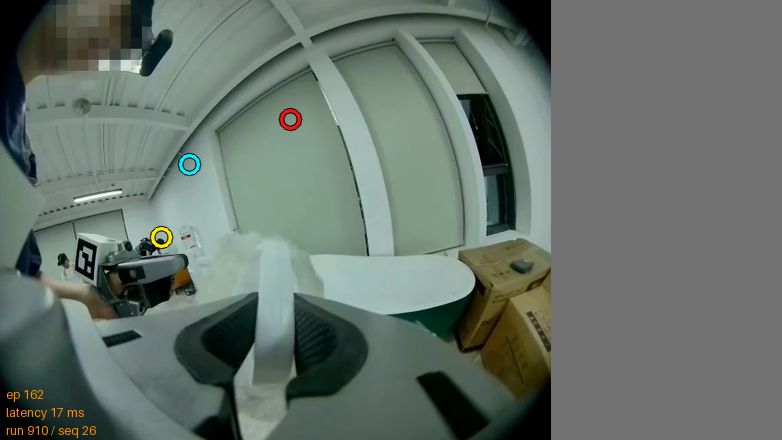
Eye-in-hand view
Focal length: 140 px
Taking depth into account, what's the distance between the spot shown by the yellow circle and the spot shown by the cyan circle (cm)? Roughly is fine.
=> 286 centimeters.
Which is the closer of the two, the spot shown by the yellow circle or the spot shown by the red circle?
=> The spot shown by the red circle.
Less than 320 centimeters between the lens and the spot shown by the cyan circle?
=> Yes.
